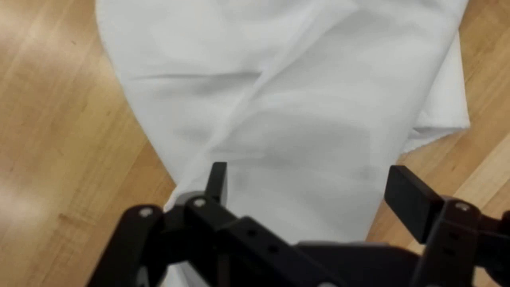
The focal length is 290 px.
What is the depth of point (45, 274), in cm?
22.6
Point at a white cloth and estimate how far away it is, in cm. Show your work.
Position in the image: (295, 111)
Endpoints: (138, 121), (468, 121)
Span in pixels = 468 - 138 = 330 px
Physical span ≈ 20.8 cm
Distance = focal length * physical span / span in pixels = 290 * 20.8 / 330 = 18.3 cm
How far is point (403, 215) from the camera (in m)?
0.14
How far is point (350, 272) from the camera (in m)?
0.08
